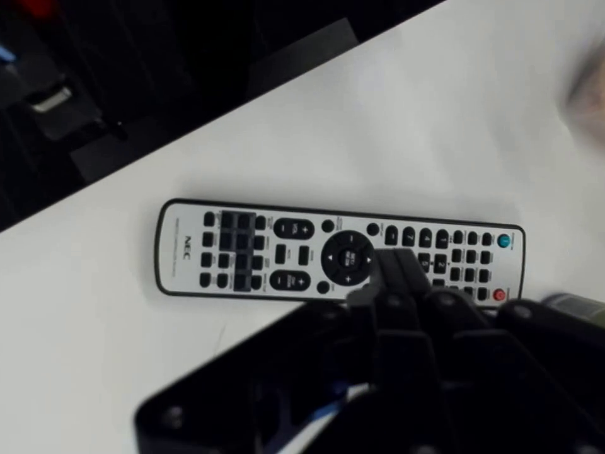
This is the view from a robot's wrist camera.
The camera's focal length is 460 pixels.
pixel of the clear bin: no clear bin in view
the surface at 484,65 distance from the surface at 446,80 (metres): 0.027
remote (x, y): 293,251
